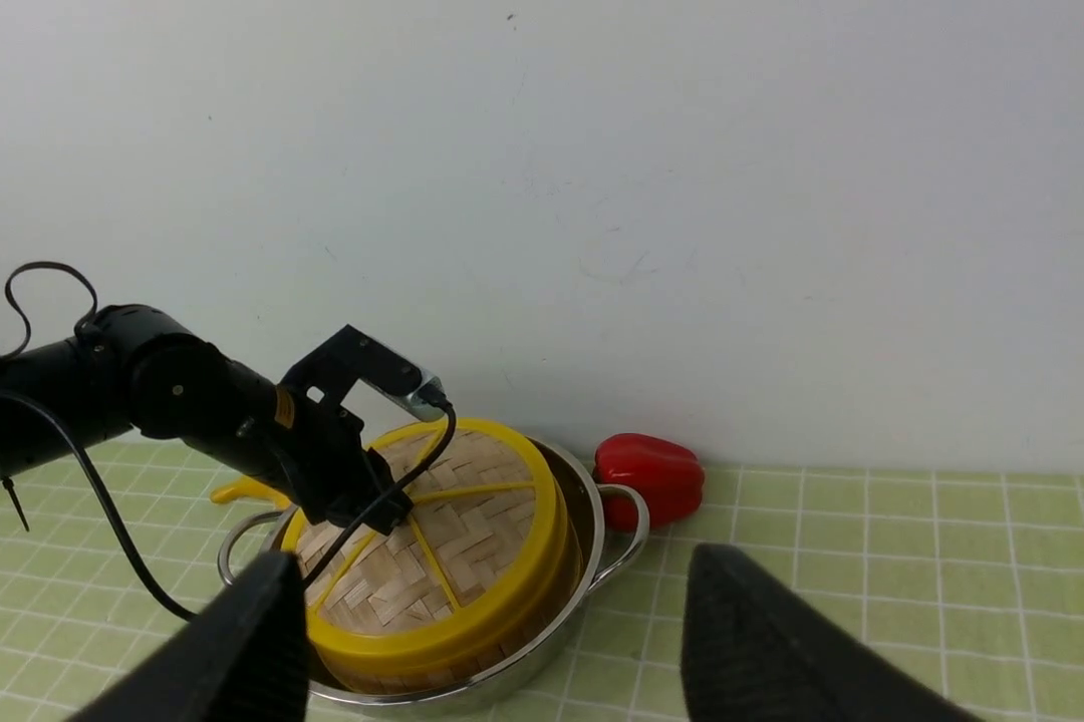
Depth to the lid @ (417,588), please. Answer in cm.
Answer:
65 cm
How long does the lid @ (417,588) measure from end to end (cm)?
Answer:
20 cm
